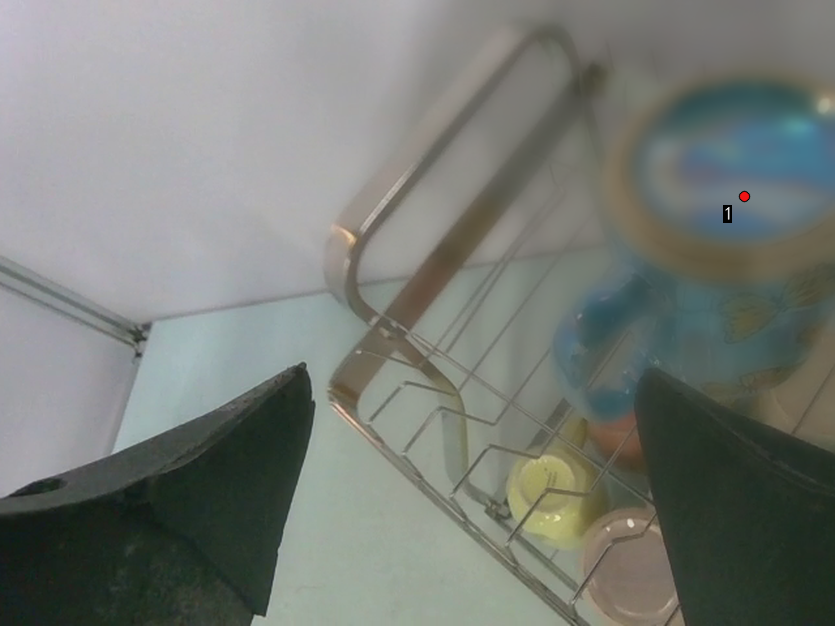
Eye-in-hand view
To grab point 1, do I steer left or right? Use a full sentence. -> The lateral correction needed for point 1 is to the right.
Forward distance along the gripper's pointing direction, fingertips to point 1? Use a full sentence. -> The approach depth from the fingertips to point 1 is about 2.1 inches.
